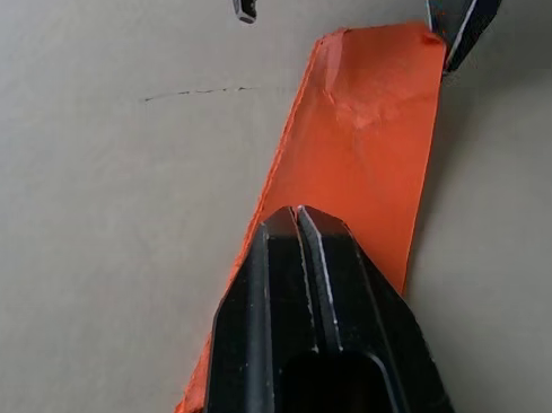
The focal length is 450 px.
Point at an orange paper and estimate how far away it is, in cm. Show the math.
Location: (353, 150)
Opposite edges: (279, 144), (424, 172)
Apparent span = sqrt((424 - 279)**2 + (172 - 144)**2) = 148 px
Physical span ~ 3.6 cm
Distance = focal length * physical span / apparent span = 450 * 3.6 / 148 = 10.9 cm
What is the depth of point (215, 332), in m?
0.064
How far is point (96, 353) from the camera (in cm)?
9.1
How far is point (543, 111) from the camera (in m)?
0.117
